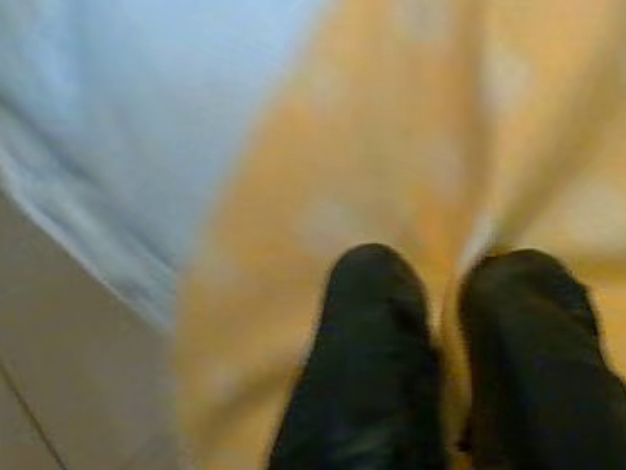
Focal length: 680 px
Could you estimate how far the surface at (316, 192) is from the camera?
12.3 cm.
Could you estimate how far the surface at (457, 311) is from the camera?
8.8 cm.
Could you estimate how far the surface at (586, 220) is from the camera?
9.6 cm.
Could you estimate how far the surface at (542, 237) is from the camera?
9.7 cm.
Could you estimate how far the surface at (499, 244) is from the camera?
9.5 cm.
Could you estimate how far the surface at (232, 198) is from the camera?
13.2 cm.
